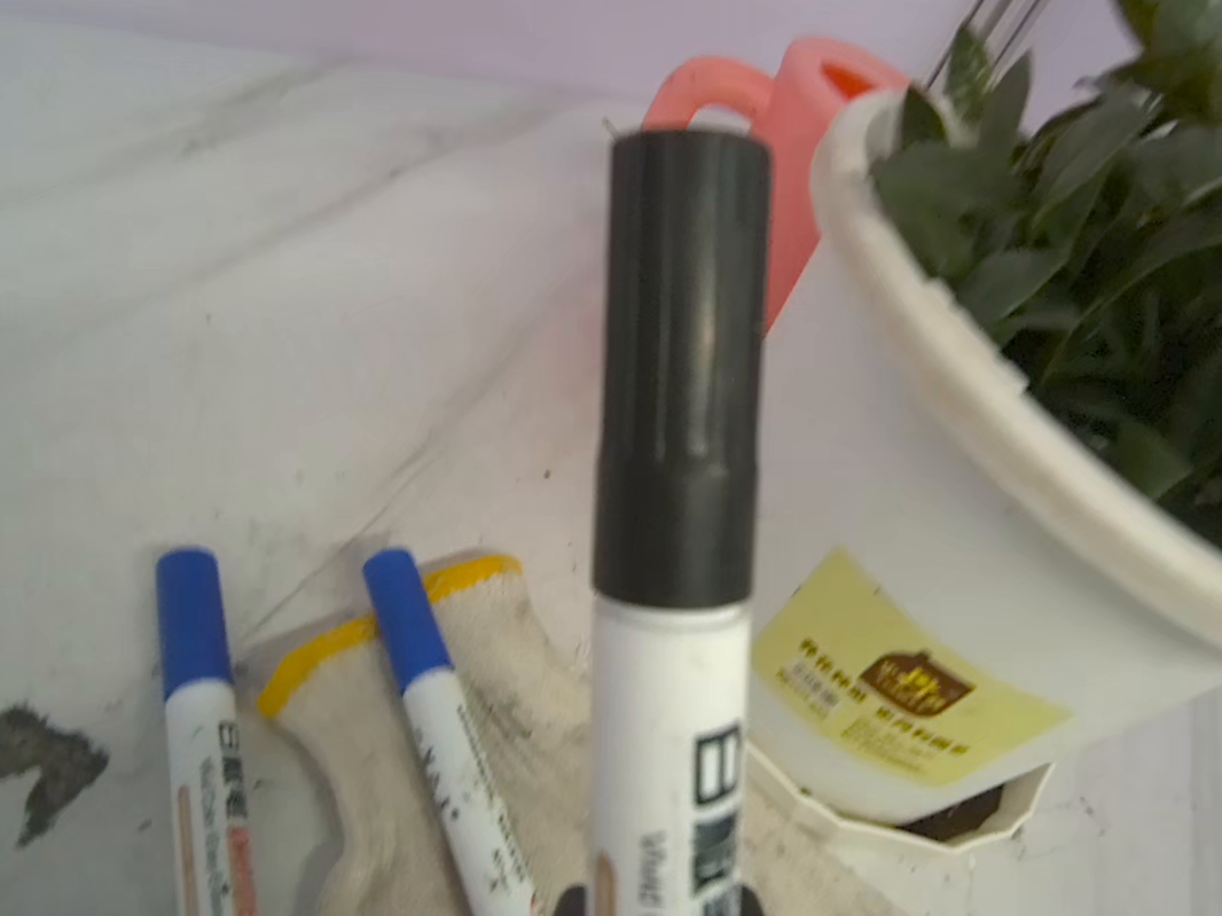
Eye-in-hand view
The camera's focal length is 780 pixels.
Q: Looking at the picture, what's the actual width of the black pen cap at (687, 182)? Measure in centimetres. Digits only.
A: 1.2
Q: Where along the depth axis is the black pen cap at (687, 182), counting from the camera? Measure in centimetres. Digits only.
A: 5.6
